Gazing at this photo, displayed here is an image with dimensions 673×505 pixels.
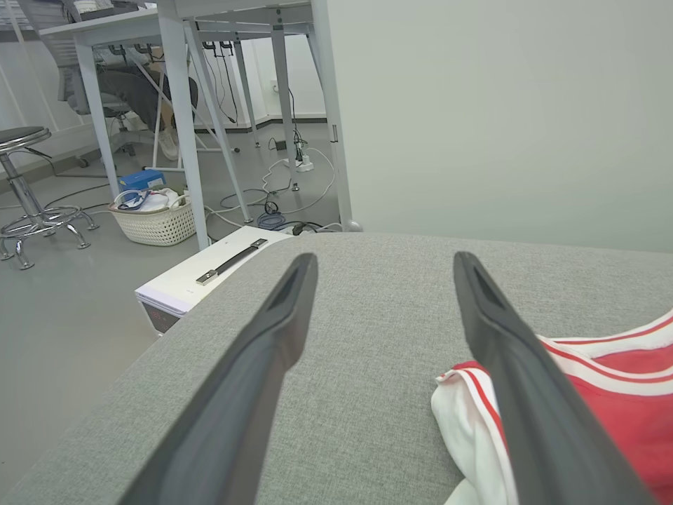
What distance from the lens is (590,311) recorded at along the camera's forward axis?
28.0cm

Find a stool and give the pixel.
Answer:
(19, 188)

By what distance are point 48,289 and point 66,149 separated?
1.799 m

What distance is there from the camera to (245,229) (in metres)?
0.991

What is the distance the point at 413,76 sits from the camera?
0.558m

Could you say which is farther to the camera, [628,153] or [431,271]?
[628,153]

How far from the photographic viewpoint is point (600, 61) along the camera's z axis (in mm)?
433

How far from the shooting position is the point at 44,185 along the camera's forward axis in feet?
7.728

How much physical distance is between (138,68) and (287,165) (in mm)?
981

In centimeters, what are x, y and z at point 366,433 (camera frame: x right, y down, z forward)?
(2.1, 12.0, 22.9)

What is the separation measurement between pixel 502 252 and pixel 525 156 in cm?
25.8

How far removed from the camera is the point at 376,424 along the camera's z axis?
0.233 metres

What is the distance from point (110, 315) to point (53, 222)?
30.17 inches

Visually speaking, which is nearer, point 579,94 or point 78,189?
point 579,94

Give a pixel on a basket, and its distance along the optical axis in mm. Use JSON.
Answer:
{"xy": [154, 217], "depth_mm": 1263}

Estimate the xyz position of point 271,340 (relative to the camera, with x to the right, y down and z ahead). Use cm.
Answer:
(-1.4, 1.9, 7.7)

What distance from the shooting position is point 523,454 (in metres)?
0.059

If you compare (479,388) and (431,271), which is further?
(431,271)

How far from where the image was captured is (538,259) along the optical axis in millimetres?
362
